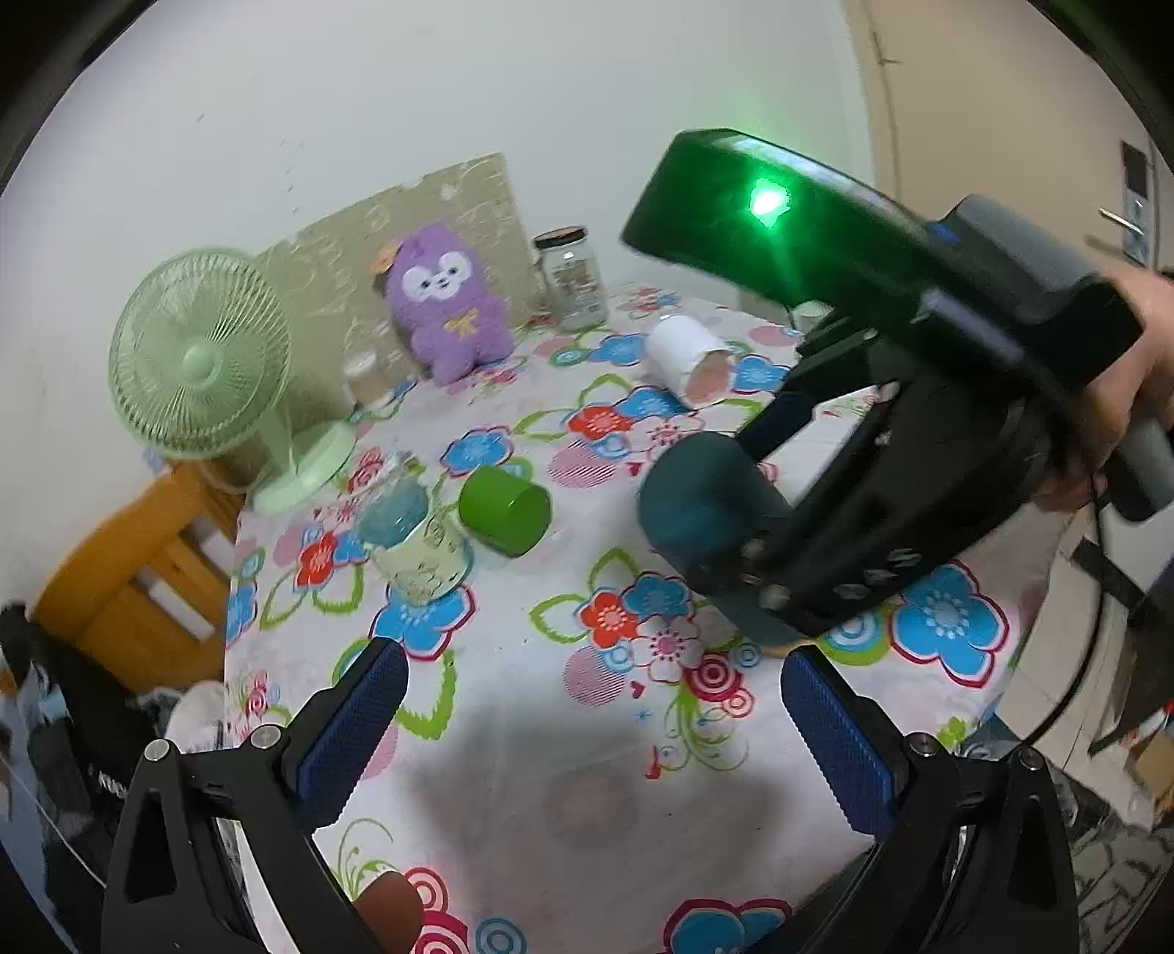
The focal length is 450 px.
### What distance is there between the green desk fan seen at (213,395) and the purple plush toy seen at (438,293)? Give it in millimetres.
~310 mm

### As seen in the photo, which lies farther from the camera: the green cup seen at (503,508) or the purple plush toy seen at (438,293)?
the purple plush toy

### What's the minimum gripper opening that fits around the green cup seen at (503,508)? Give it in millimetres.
~67 mm

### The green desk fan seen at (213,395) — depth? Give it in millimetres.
~318 mm

